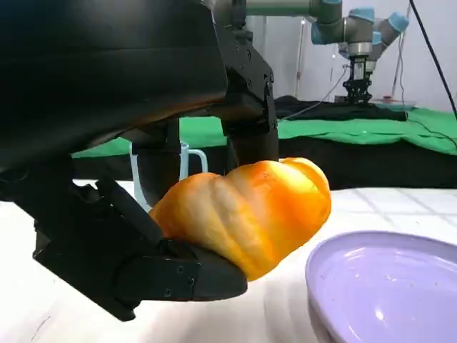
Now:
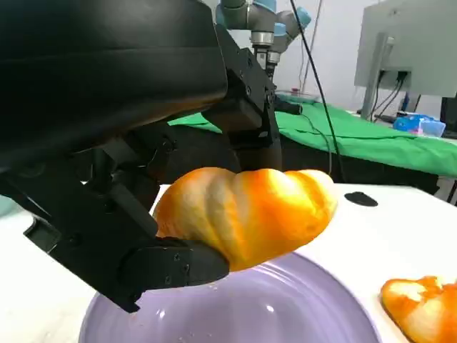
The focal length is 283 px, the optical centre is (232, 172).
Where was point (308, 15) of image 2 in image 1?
[406, 19]
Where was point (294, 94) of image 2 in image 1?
[387, 102]
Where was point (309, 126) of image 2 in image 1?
[426, 131]
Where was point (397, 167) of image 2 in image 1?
out of view
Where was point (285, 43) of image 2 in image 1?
[381, 51]
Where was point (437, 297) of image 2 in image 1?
out of view
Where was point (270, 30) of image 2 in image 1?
[368, 39]
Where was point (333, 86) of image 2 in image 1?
[429, 89]
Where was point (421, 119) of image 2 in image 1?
out of view
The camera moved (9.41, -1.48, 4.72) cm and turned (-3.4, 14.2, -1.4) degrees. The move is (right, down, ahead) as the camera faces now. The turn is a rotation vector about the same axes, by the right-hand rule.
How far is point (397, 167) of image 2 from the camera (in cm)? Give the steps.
Same point in image 1: out of view, so can't triangulate
Depth by eye ~ 59.6 cm
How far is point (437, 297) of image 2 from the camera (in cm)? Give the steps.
Same point in image 1: out of view, so can't triangulate
Depth by eye ~ 21.9 cm
